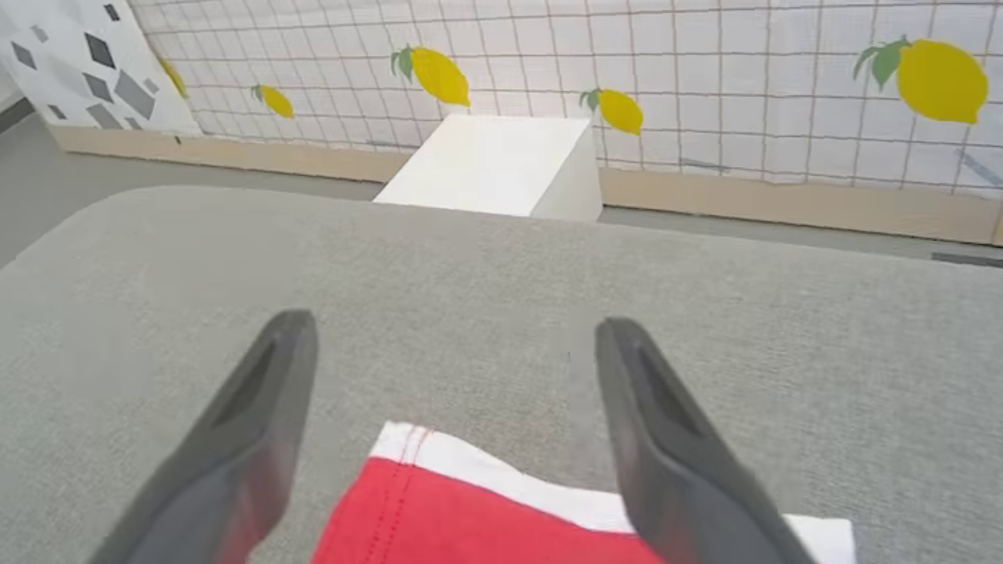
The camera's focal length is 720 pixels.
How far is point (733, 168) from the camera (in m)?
0.88
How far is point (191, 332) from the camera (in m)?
0.43
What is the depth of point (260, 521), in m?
0.08
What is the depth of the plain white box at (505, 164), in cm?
94.8
